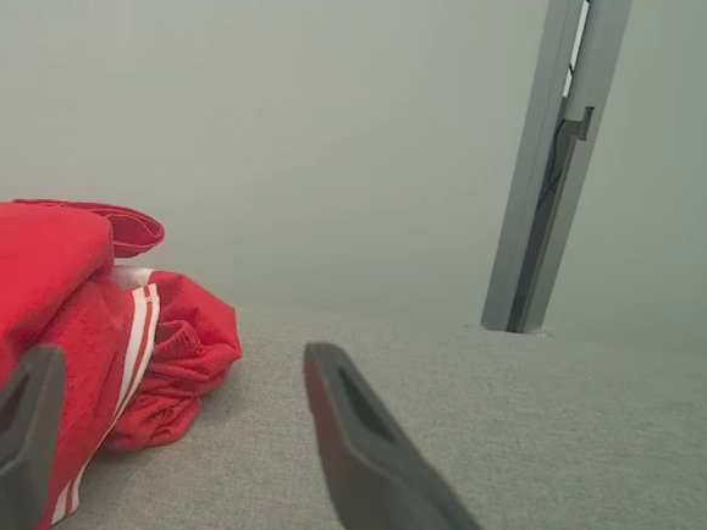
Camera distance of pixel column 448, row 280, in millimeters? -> around 769 millimeters
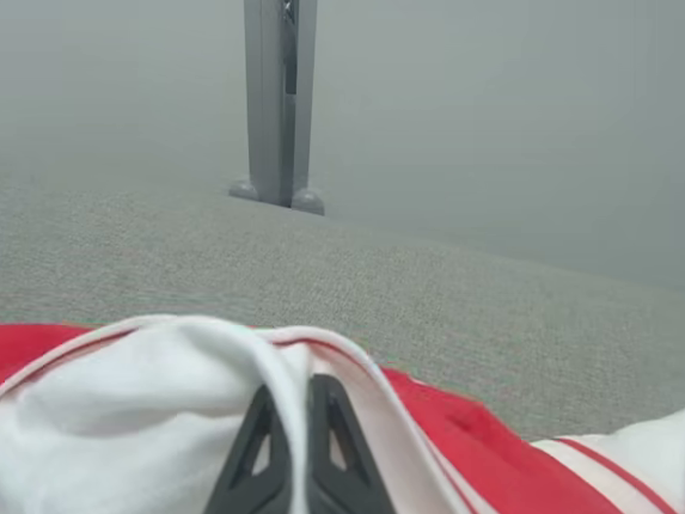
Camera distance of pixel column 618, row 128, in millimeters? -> around 543 millimeters
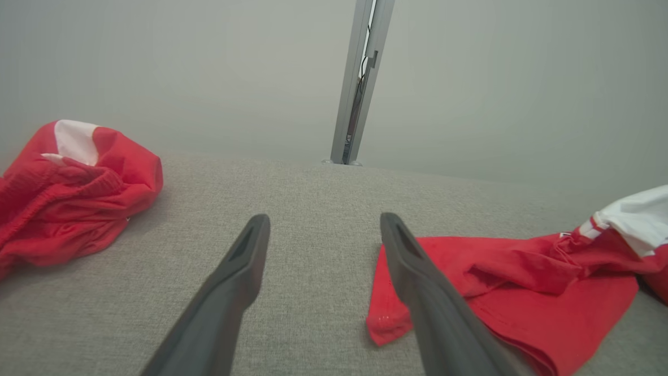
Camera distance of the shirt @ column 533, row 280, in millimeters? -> around 216 millimeters
